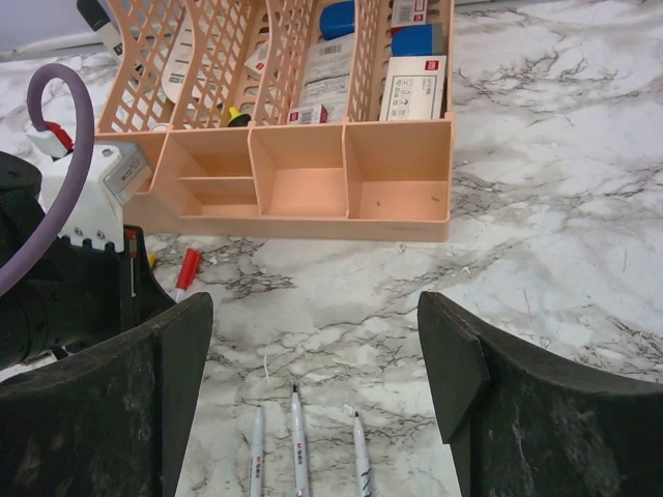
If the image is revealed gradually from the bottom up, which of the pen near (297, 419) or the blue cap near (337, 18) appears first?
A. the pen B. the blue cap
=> A.
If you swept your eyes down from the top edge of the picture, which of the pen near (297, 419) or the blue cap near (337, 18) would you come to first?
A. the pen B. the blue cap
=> B.
